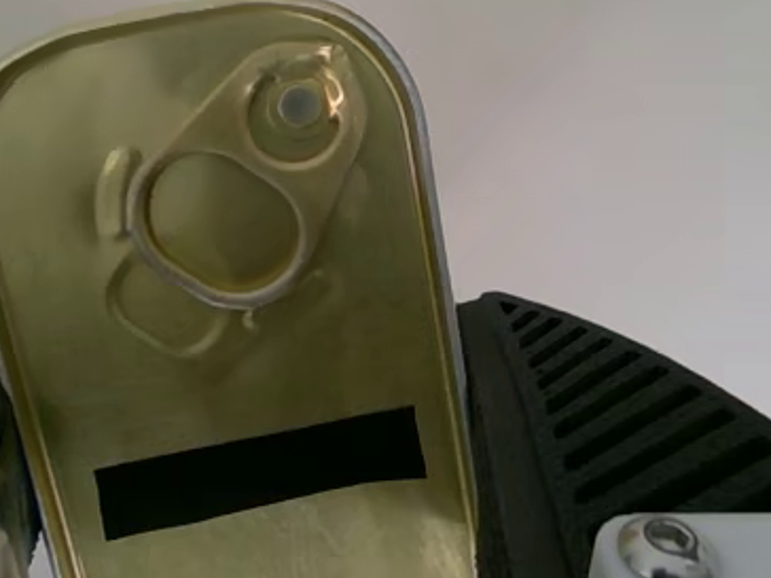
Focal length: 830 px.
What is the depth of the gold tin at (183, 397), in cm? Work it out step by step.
True span ≈ 5.5 cm
Opposite edges: (20, 430), (456, 343)
Apparent span = √((456 − 20)² + (430 − 343)²) = 445 px
Distance = focal length × true span / apparent span = 830 × 5.5 / 445 = 10.3 cm
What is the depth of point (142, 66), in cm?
9.7
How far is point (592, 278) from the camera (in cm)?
26.4
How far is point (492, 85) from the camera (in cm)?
25.1
